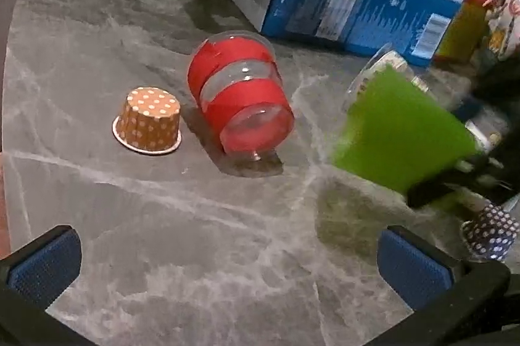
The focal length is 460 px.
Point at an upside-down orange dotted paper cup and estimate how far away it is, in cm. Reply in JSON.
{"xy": [150, 118], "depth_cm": 28.8}
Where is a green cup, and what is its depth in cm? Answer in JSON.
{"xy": [404, 133], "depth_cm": 25.5}
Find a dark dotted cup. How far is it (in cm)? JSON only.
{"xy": [491, 230], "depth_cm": 30.1}
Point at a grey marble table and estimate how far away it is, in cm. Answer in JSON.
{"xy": [167, 242], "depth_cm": 24.1}
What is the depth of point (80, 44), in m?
0.39
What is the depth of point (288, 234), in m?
0.28
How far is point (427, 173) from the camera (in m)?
0.26
